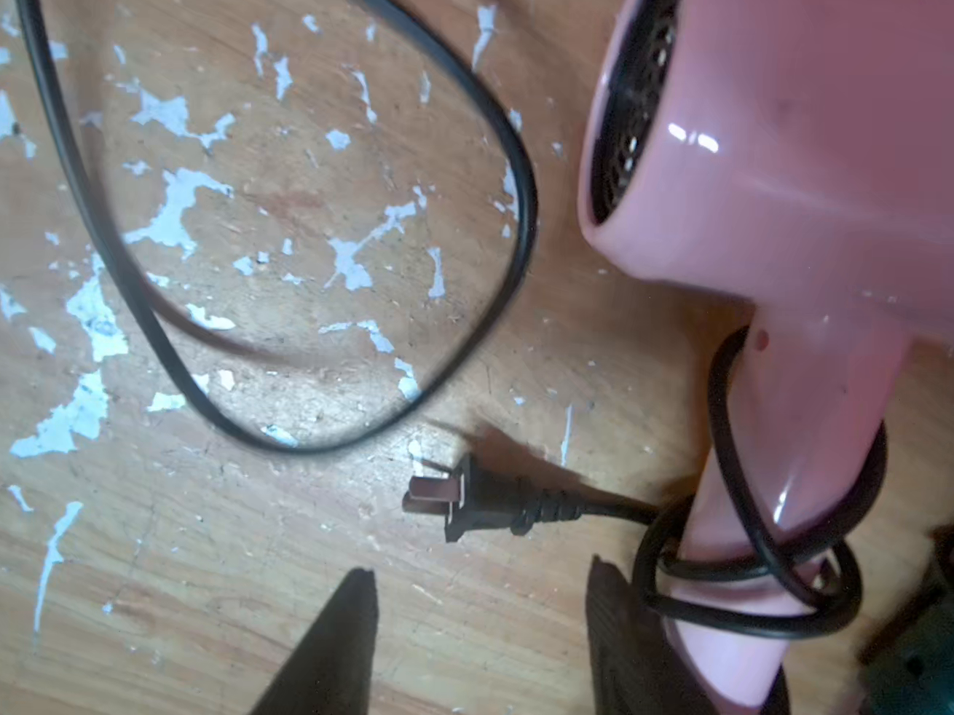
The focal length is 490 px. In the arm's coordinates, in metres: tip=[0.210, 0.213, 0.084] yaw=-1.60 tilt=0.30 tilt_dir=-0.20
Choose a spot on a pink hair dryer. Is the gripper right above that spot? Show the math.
Pink hair dryer: pixel (894, 129)
Where the gripper would land: (476, 437)
Gap right in the image ≈ 0.071 m
Gap up in the image ≈ 0.082 m
Image right, in the arm's axes = (cos(yaw), sin(yaw)) = (cos(-1.60), sin(-1.60)) = (-0.029, -1.000)
Image up, in the arm's axes = (-sin(yaw), cos(yaw)) = (1.000, -0.029)
Move = gap right * image right + gap up * image up = 0.071 * (-0.029, -1.000) + 0.082 * (1.000, -0.029) = (0.080, -0.073) m
Goal = tip + move = (0.210, 0.213) + (0.080, -0.073) = (0.290, 0.140) m
Distance to move = sqrt(0.080^2 + (-0.073)^2) = 0.108 m
Lined up (within 0.02 m)? 0.108 >= 0.02, so no
